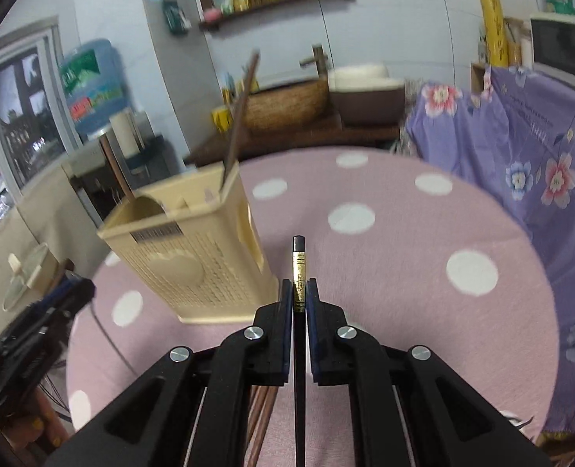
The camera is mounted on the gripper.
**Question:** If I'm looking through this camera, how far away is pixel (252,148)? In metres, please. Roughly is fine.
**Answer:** 0.76m.

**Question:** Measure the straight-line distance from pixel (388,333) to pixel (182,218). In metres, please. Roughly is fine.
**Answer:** 0.21m.

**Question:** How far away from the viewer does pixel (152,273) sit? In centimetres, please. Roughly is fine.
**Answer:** 20cm.

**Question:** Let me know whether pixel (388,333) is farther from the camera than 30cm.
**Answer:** Nope.

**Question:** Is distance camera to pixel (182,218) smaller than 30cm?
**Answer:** Yep.

